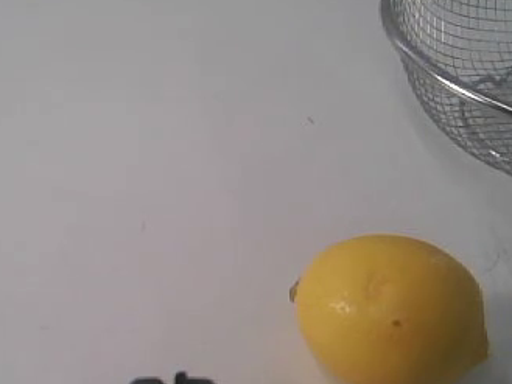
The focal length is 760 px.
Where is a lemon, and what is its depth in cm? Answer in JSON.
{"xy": [391, 314], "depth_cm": 23.6}
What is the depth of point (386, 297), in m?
0.238
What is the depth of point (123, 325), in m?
0.296
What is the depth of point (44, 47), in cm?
47.3
